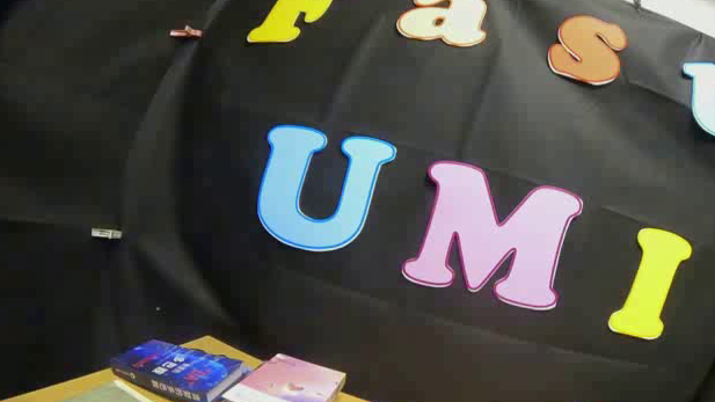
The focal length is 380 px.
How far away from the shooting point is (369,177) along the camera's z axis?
0.91 m

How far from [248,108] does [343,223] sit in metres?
0.50

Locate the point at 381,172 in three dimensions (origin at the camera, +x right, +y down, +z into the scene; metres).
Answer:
(0.055, -0.078, 0.900)

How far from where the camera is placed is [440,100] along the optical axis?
0.88 m

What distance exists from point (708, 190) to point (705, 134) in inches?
7.20

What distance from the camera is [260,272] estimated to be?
0.98m

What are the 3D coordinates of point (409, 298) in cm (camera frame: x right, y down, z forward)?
(11.3, 25.3, 83.7)

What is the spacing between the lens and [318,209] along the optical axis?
94.2 centimetres

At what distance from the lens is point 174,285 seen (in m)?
1.10

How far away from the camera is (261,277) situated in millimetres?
977

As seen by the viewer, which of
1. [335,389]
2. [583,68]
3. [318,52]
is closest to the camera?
[335,389]

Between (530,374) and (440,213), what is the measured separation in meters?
0.48

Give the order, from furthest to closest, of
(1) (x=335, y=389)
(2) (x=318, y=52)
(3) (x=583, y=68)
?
(2) (x=318, y=52), (3) (x=583, y=68), (1) (x=335, y=389)

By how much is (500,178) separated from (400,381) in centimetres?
60.3

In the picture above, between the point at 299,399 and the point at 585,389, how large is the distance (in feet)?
2.19

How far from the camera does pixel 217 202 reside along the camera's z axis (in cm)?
104.9

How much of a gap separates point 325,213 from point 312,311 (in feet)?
0.90

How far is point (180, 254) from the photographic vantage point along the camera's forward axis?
111.0 centimetres

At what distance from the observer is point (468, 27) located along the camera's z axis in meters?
0.90

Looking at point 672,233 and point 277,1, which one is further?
point 277,1

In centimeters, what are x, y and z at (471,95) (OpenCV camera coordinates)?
(25.4, -29.9, 86.2)

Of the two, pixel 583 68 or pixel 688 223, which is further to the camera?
pixel 583 68

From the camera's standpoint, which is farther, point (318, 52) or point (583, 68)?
point (318, 52)
